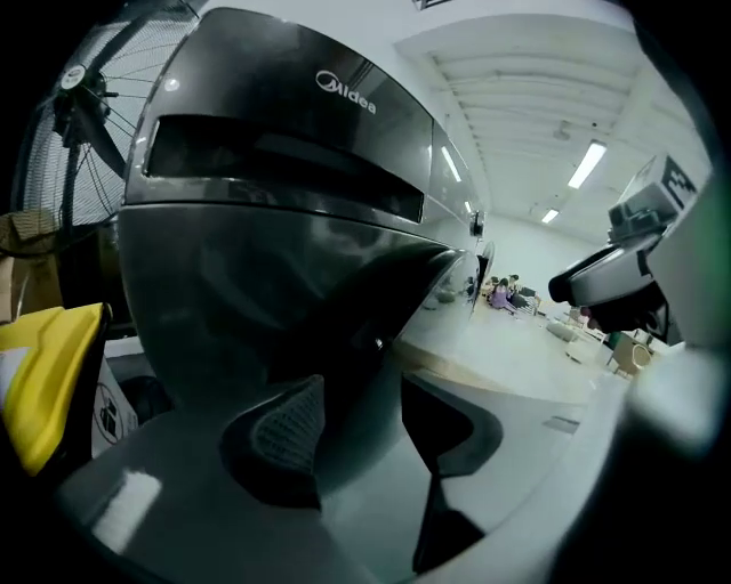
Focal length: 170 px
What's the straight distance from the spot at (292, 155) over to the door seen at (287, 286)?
around 0.069 meters
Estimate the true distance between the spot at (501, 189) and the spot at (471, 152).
around 1.848 meters
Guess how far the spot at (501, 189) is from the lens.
around 3.135 meters
